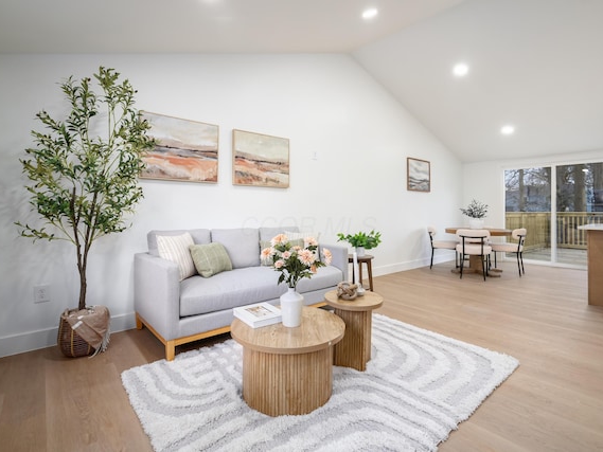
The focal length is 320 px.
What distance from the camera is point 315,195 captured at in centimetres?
434

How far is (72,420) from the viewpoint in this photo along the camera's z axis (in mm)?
1644

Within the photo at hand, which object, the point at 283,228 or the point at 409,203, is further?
the point at 409,203

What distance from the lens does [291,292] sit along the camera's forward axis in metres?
1.84

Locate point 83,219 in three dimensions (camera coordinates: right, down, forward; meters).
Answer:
(-1.76, -0.05, 2.61)

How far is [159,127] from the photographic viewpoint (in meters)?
3.05

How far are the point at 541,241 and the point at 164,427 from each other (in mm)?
6968

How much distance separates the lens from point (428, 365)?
2.13 meters

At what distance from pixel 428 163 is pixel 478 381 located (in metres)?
4.80

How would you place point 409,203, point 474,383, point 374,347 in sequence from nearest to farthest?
point 474,383 → point 374,347 → point 409,203

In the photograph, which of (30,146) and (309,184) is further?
(309,184)

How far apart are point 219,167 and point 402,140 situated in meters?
3.48

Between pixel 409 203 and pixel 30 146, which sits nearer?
pixel 30 146

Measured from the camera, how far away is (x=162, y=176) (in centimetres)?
305

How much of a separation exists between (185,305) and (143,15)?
211 cm

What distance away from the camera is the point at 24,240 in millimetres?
2486

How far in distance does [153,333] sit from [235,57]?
9.70ft

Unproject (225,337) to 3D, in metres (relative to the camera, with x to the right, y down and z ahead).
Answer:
(-0.65, 0.95, 2.74)

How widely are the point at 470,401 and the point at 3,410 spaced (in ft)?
8.27

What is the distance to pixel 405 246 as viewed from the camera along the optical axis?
5562 millimetres

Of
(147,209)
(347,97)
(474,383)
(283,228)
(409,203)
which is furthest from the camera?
(409,203)

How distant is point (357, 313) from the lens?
2.12m

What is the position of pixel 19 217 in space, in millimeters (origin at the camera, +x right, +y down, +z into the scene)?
(-2134, -64, 2455)
